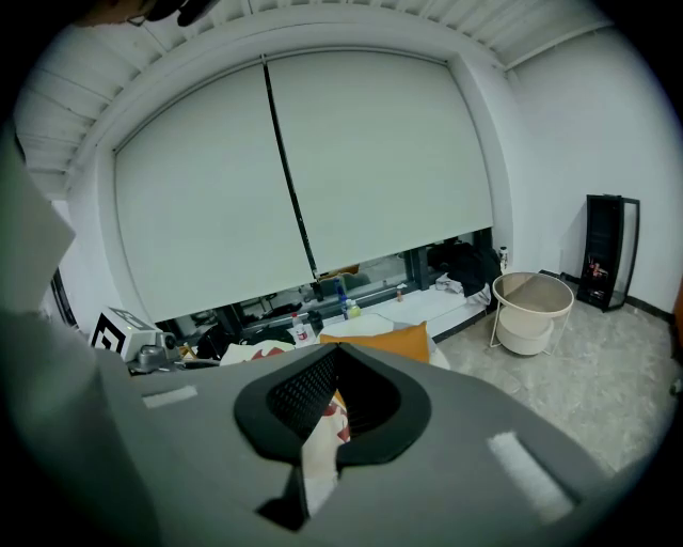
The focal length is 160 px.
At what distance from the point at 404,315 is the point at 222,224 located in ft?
4.476

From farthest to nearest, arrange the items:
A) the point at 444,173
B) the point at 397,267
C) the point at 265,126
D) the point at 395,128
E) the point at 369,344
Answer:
the point at 397,267 > the point at 444,173 > the point at 395,128 > the point at 265,126 > the point at 369,344

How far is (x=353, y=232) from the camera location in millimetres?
1013

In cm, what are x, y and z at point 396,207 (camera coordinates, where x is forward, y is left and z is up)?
(100.9, -37.3, 42.0)

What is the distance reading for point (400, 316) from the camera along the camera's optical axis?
3.494 feet

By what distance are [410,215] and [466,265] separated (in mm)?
623

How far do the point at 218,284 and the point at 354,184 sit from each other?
3.736 feet

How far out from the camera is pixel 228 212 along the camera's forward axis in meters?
0.881

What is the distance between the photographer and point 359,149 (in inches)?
34.99

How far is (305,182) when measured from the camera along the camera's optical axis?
0.903 metres

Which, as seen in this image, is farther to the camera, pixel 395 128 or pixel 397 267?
pixel 397 267

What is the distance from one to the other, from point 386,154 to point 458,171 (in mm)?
630

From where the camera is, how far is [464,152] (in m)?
0.962

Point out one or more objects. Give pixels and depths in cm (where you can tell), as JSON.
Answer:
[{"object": "black cabinet", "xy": [609, 250]}, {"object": "cushion", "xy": [388, 344], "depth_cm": 65.0}, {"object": "cloth", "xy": [317, 444]}]

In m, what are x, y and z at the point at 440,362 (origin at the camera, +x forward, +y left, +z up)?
(0.663, -0.491, -0.452)

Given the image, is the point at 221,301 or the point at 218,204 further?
the point at 221,301

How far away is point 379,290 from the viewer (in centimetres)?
136.9

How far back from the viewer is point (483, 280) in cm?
99.4
